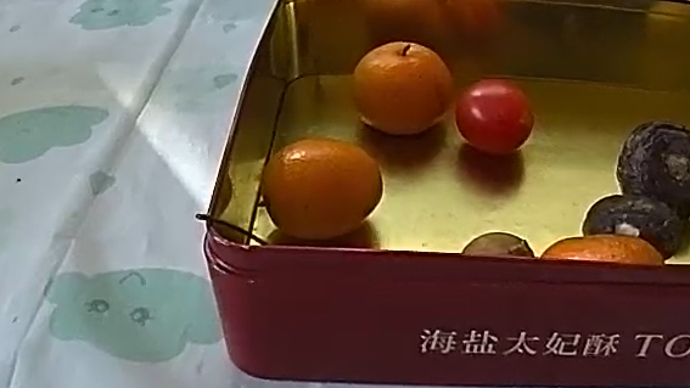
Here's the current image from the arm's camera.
### Width of the red tomato at (x=497, y=118) please. Use millimetres.
31mm

### What depth does the camera see the red tomato at (x=497, y=118) at in millimetres?
280mm

